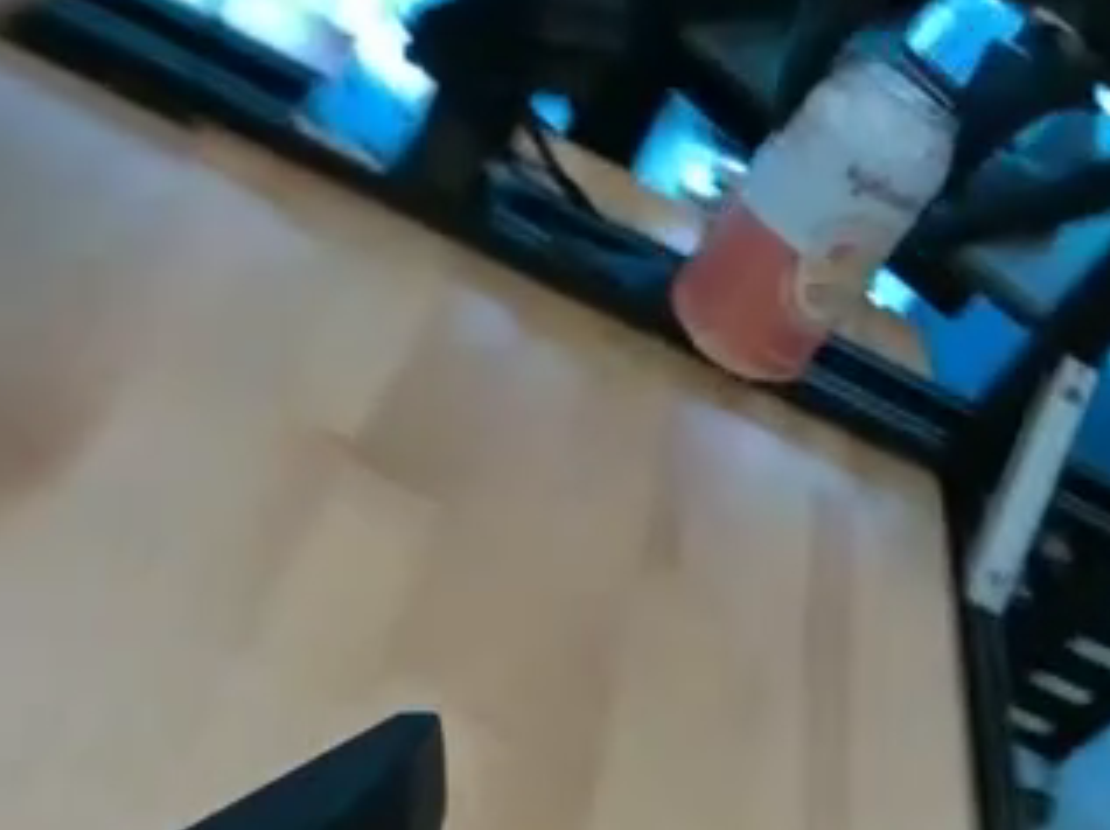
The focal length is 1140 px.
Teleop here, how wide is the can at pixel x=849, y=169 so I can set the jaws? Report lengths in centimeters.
6.3 cm
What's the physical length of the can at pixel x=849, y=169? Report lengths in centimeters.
13.3 cm
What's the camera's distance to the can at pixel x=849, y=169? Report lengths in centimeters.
42.4 cm
